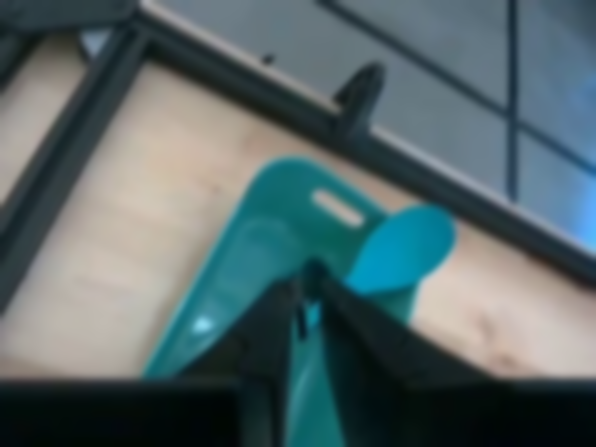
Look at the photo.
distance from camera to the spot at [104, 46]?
The depth is 22.5 cm.
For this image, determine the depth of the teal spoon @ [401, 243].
I'd estimate 21.3 cm.
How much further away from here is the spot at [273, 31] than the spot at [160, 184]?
Close to 133.9 cm.
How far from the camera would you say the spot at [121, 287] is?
20.5 cm or so.
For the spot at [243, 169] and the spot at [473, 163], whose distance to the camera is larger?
It would be the spot at [473, 163].
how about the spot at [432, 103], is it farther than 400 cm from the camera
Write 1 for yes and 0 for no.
0
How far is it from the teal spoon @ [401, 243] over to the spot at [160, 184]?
Looks like 14.1 cm.
